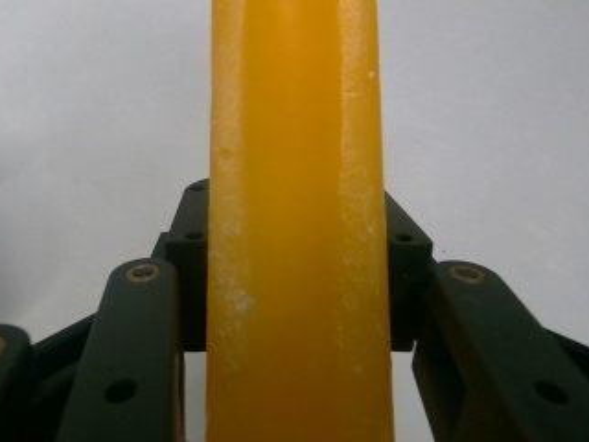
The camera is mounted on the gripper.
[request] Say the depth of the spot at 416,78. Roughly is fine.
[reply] 223 millimetres
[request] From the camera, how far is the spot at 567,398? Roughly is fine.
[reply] 54 millimetres
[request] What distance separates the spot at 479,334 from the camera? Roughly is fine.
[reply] 64 millimetres
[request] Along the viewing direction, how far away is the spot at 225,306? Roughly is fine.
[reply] 72 millimetres
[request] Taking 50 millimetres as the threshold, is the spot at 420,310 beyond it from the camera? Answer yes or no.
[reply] yes
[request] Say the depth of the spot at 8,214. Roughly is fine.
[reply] 166 millimetres
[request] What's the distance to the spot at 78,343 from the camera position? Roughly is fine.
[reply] 68 millimetres
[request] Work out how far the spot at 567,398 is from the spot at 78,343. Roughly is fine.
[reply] 75 millimetres
